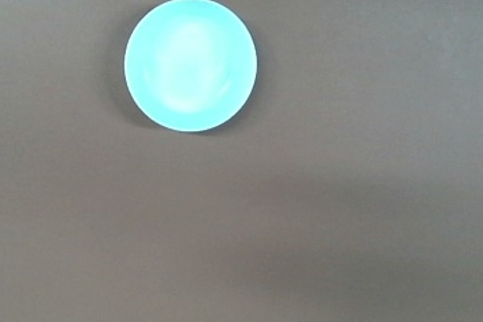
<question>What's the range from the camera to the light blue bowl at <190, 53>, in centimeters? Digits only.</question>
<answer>50.7</answer>
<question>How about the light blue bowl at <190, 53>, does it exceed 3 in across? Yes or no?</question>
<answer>Yes.</answer>
